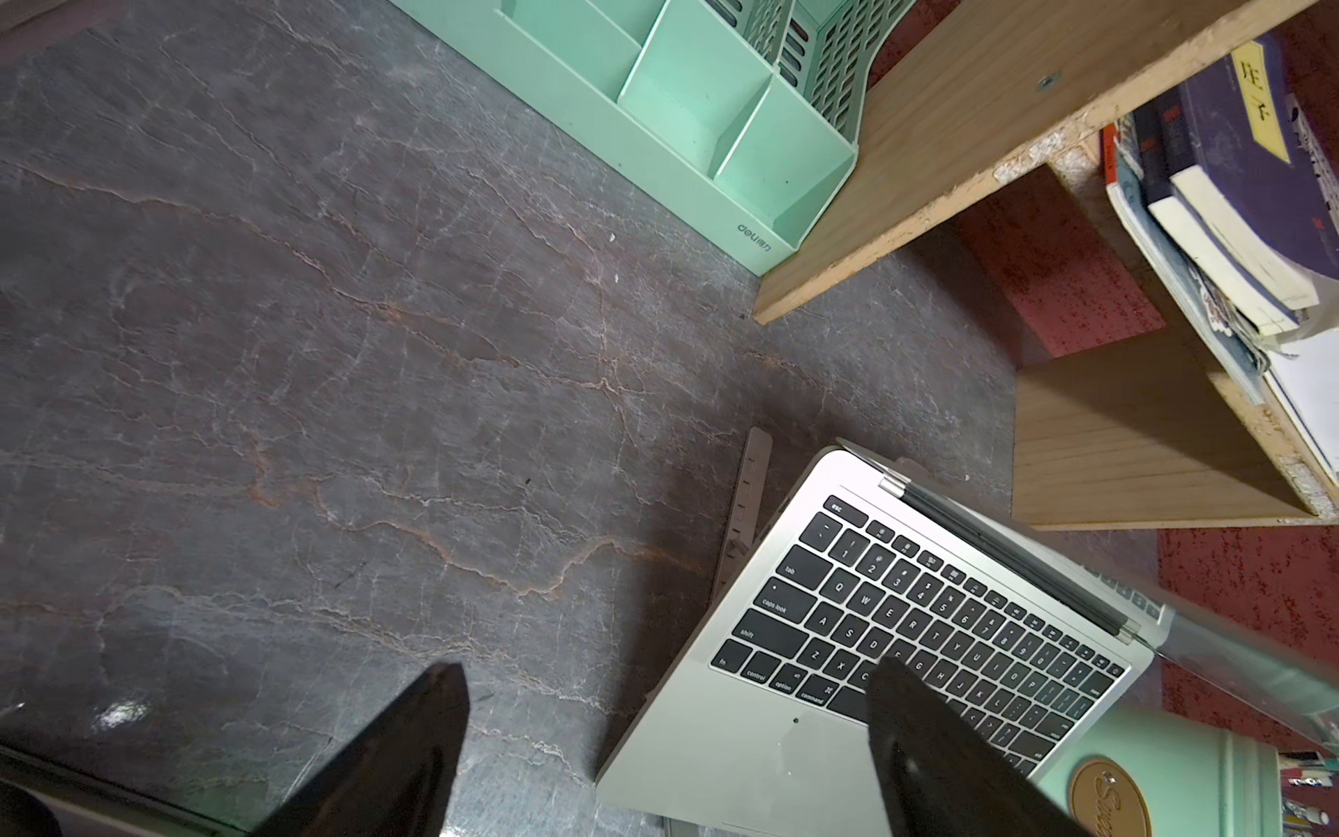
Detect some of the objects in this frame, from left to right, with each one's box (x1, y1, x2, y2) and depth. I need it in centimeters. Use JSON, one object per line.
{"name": "mint green desk organizer", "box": [393, 0, 914, 275], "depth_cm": 33.2}
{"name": "silver laptop", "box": [598, 443, 1171, 837], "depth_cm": 24.8}
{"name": "wooden shelf", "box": [755, 0, 1312, 324], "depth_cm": 25.0}
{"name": "wooden shelf", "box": [1014, 142, 1339, 529], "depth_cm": 44.0}

